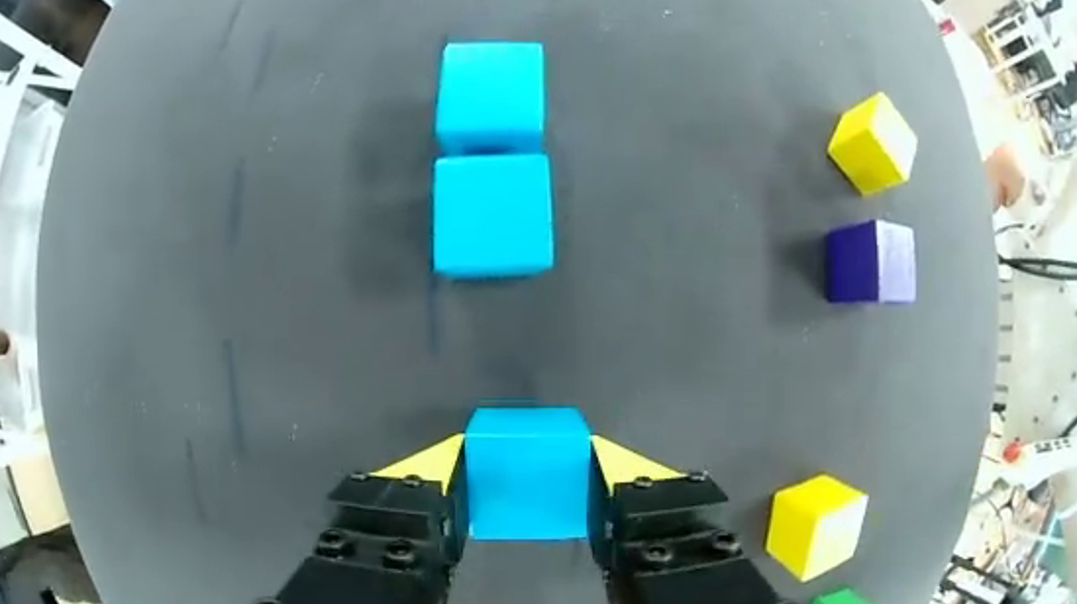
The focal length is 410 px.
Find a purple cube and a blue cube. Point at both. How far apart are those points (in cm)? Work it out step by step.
Purple cube: at (871, 267), depth ≈ 11.2 cm
Blue cube: at (493, 199), depth ≈ 10.4 cm
Offset across the image ≈ 13.6 cm
Depth offset = 11.2 − 10.4 = 0.8 cm
Distance = √(offset across the image² + depth offset²) = √(13.6² + 0.8²) = 13.6 cm
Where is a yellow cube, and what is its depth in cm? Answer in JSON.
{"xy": [815, 516], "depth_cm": 10.4}
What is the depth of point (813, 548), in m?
0.100
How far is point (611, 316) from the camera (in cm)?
13.3
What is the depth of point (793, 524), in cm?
11.5
